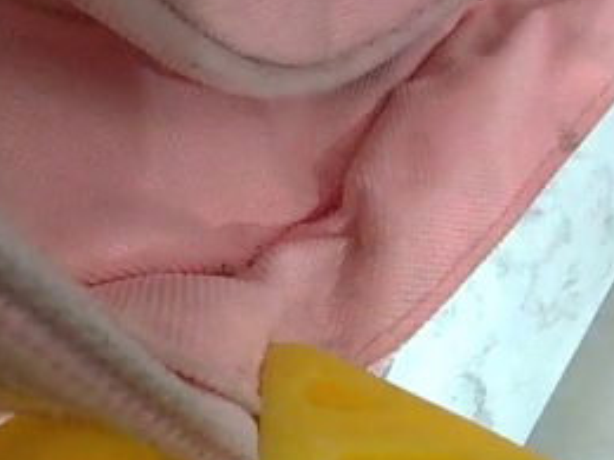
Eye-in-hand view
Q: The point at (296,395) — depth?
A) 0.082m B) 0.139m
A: A
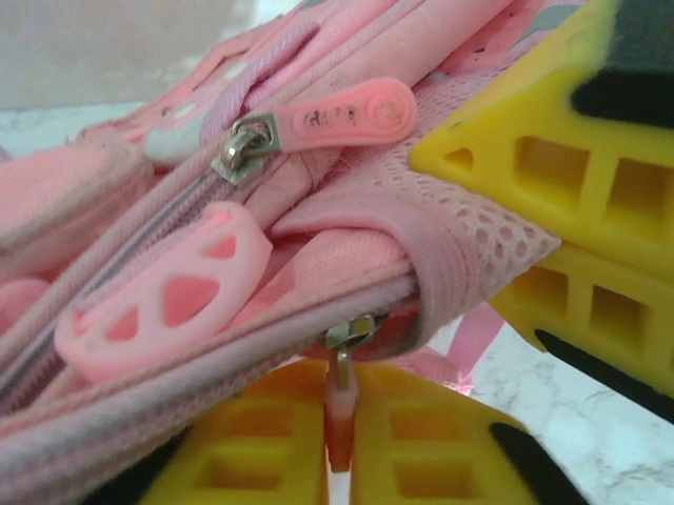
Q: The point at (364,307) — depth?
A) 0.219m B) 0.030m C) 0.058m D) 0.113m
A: C
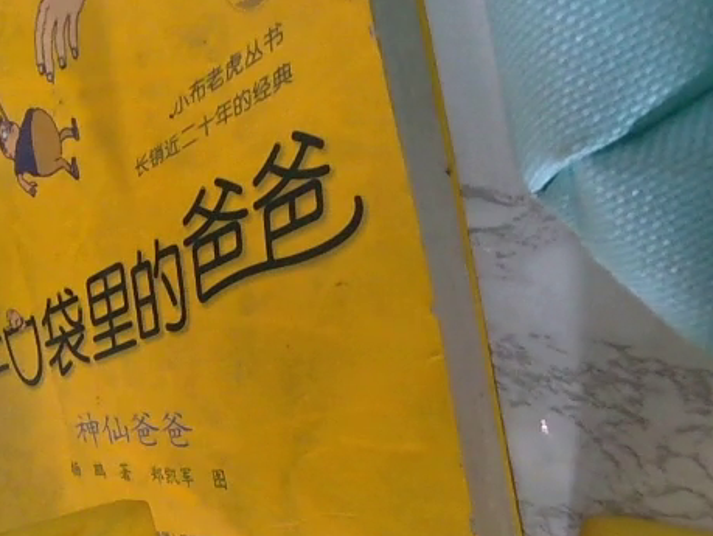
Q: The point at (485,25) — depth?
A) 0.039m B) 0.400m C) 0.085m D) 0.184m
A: C
